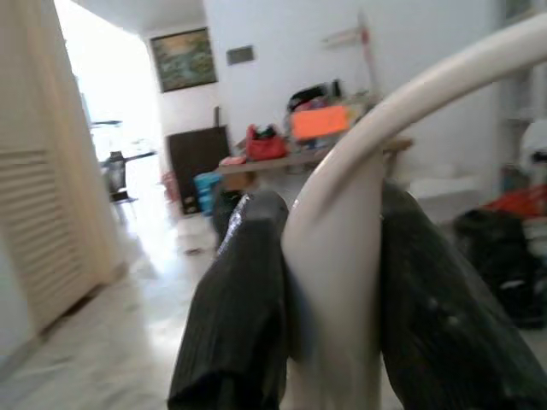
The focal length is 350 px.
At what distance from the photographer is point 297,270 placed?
66mm

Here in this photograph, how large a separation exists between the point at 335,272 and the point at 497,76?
4.5cm

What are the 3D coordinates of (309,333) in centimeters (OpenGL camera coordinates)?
(0.7, -2.7, -7.0)

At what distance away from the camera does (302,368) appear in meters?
0.074

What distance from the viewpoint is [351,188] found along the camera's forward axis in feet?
0.199

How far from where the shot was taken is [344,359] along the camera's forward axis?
0.232 feet

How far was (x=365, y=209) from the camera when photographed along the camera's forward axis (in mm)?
62

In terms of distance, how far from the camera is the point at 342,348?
69 mm

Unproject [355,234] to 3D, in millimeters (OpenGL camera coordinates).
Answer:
(15, -6, -62)

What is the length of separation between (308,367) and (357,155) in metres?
0.046

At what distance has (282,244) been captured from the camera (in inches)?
2.68

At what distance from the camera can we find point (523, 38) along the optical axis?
0.187 feet

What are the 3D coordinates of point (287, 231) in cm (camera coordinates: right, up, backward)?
(0.2, -0.6, -6.7)

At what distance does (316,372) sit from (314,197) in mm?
39

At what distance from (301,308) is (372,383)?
0.025m

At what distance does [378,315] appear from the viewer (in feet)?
0.225
